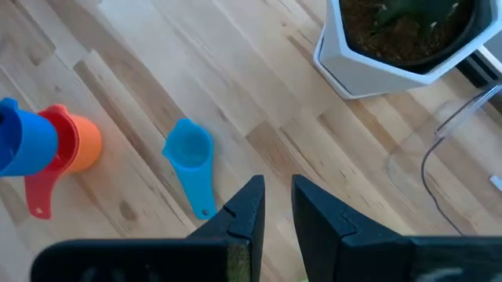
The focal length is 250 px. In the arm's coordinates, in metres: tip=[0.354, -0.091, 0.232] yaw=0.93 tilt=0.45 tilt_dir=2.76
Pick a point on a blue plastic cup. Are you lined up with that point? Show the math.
Blue plastic cup: at (28, 135)
Going straight down, the gripper lands at: (285, 169)
Gap right in the picture ≈ -0.258 m
Gap up in the picture ≈ 0.036 m
Picture right, in the arm's axes = (cos(yaw), sin(yaw)) = (cos(0.93), sin(0.93)) = (0.598, 0.802)
Picture up, in the arm's axes = (-sin(yaw), cos(yaw)) = (-0.802, 0.598)
Move = gap right × picture right + gap up × picture up = -0.258 × (0.598, 0.802) + 0.036 × (-0.802, 0.598) = (-0.183, -0.185) m
Target = tip + move = (0.354, -0.091) + (-0.183, -0.185) = (0.171, -0.276) m
Length of the move = √((-0.183)² + (-0.185)²) = 0.260 m
Lined up (within 0.02 m)? 0.260 ≥ 0.02, so no
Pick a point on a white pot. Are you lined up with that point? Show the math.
White pot: at (361, 77)
Going straight down, the gripper lands at: (285, 169)
Gap right in the picture ≈ 0.076 m
Gap up in the picture ≈ 0.093 m
Picture right, in the arm's axes = (cos(yaw), sin(yaw)) = (cos(0.93), sin(0.93)) = (0.598, 0.802)
Picture up, in the arm's axes = (-sin(yaw), cos(yaw)) = (-0.802, 0.598)
Move = gap right × picture right + gap up × picture up = 0.076 × (0.598, 0.802) + 0.093 × (-0.802, 0.598) = (-0.029, 0.117) m
Target = tip + move = (0.354, -0.091) + (-0.029, 0.117) = (0.325, 0.026) m
Length of the move = √((-0.029)² + 0.117²) = 0.121 m
Lined up (within 0.02 m)? 0.121 ≥ 0.02, so no
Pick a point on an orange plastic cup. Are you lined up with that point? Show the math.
Orange plastic cup: at (79, 135)
Going straight down, the gripper lands at: (285, 169)
Gap right in the picture ≈ -0.257 m
Gap up in the picture ≈ 0.042 m
Picture right, in the arm's axes = (cos(yaw), sin(yaw)) = (cos(0.93), sin(0.93)) = (0.598, 0.802)
Picture up, in the arm's axes = (-sin(yaw), cos(yaw)) = (-0.802, 0.598)
Move = gap right × picture right + gap up × picture up = -0.257 × (0.598, 0.802) + 0.042 × (-0.802, 0.598) = (-0.187, -0.181) m
Target = tip + move = (0.354, -0.091) + (-0.187, -0.181) = (0.167, -0.272) m
Length of the move = √((-0.187)² + (-0.181)²) = 0.260 m
Lined up (within 0.02 m)? 0.260 ≥ 0.02, so no
